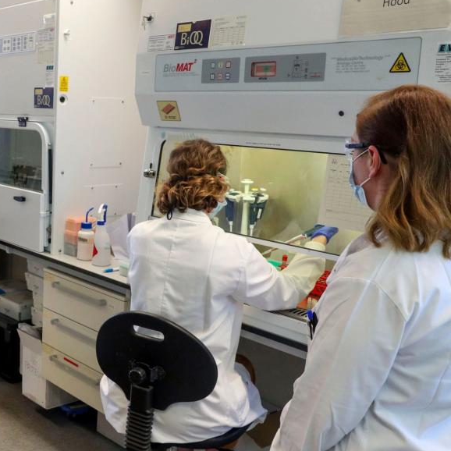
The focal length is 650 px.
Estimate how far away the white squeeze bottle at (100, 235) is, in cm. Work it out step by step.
Edges: (105, 203), (100, 266)
Actual size ≈ 26.4 cm
Size in pixels = sqrt((105 - 100)^2 + (266 - 203)^2) = 63 px
Distance from the camera = focal length * actual size / size in pixels = 650 * 26.4 / 63 = 272.4 cm
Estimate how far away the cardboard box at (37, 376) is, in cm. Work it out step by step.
Edges: (19, 325), (62, 406)
Actual size ≈ 43.3 cm
Size in pixels = sqrt((62 - 19)^2 + (406 - 325)^2) = 92 px
Distance from the camera = focal length * actual size / size in pixels = 650 * 43.3 / 92 = 305.9 cm
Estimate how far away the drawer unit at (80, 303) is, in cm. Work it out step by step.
Edges: (43, 278), (126, 310)
Actual size ≈ 36.9 cm
Size in pixels = sqrt((126 - 43)^2 + (310 - 278)^2) = 89 px
Distance from the camera = focal length * actual size / size in pixels = 650 * 36.9 / 89 = 269.5 cm
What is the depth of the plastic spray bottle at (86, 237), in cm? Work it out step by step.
Edges: (89, 208), (85, 261)
Actual size ≈ 22.9 cm
Size in pixels = sqrt((89 - 85)^2 + (261 - 208)^2) = 53 px
Distance from the camera = focal length * actual size / size in pixels = 650 * 22.9 / 53 = 280.8 cm
